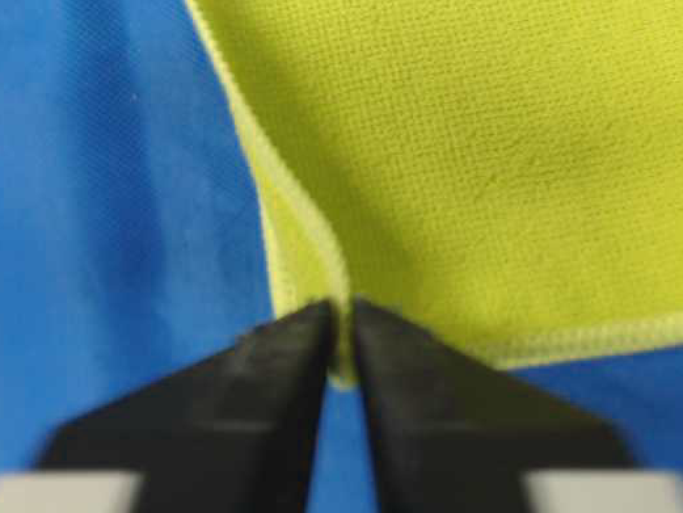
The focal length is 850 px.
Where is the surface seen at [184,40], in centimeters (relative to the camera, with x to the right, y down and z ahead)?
(-4.0, -5.5, 22.0)

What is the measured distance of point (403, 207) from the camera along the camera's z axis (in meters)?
0.188

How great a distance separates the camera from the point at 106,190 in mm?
226

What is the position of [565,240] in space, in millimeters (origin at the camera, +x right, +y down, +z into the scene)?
(49, -3, 188)

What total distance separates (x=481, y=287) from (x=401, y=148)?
1.39 inches

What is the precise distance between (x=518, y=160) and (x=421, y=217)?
25 mm

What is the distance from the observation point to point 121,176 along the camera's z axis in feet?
0.740

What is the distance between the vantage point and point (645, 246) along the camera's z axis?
0.187 m

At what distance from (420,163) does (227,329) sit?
0.212 ft

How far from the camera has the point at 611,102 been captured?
189 mm

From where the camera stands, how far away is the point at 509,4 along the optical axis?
19.1 cm

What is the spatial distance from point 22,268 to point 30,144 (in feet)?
0.107

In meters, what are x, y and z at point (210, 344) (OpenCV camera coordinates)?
(-0.033, 0.022, 0.213)

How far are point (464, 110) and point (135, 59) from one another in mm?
90

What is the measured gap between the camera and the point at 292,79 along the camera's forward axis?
191mm

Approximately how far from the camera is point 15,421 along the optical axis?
0.222 m

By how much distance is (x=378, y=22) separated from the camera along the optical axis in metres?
0.191

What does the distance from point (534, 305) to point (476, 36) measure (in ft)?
0.200
